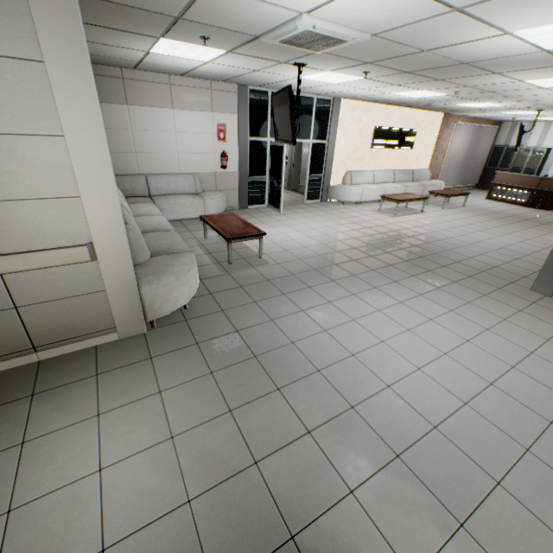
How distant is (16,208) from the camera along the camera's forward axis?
230cm

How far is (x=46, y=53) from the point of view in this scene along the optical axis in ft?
6.59

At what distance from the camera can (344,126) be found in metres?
9.45

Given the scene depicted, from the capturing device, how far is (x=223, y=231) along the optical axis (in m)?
5.20

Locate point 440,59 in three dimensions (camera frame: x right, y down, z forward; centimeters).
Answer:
(239, -318, 404)

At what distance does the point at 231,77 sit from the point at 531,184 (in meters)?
12.2

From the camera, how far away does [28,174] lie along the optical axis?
225 cm

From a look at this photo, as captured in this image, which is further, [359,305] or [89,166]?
[359,305]

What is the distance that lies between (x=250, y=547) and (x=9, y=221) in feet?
9.89

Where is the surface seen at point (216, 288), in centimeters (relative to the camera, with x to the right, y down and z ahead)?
(-95, 18, 436)

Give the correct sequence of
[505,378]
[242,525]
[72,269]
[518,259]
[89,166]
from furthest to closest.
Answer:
[518,259] > [505,378] > [72,269] > [89,166] > [242,525]

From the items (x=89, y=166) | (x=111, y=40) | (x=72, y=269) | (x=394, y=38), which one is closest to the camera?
(x=89, y=166)

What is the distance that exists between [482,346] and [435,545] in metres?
2.44

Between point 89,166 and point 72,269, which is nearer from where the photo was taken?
point 89,166

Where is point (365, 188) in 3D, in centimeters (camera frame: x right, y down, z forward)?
(318, -315, 994)

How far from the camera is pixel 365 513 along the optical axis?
1.84 m

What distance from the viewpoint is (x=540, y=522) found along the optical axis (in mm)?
1849

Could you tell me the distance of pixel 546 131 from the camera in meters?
12.8

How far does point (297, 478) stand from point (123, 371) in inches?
76.2

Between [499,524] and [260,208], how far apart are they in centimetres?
838

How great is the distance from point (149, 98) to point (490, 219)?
35.1 feet

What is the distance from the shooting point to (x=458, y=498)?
195cm

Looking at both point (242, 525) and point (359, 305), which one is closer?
point (242, 525)
